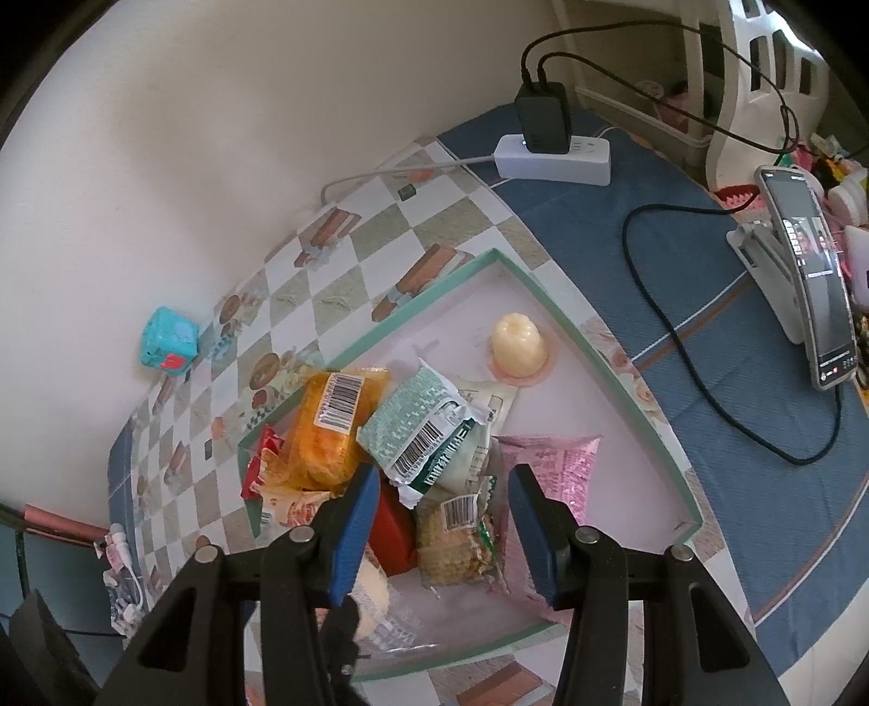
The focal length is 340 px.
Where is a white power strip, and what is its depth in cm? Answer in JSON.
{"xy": [586, 163], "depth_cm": 23.6}
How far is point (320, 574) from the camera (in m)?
0.064
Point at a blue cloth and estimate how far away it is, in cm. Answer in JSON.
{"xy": [577, 229], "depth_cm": 24.5}
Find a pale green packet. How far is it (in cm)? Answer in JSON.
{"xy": [414, 432], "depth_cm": 18.6}
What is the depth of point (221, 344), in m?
0.404
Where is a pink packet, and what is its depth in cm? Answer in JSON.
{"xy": [562, 464], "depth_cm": 15.8}
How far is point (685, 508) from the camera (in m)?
0.145
